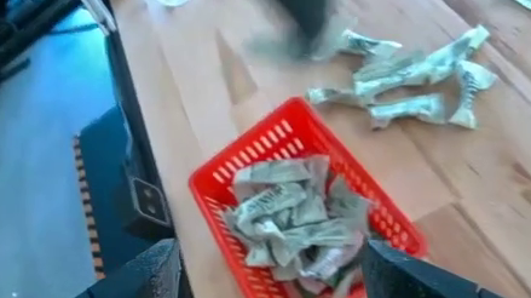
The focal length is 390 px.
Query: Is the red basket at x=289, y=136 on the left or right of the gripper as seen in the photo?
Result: right
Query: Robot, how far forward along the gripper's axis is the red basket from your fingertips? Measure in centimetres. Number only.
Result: 22.5
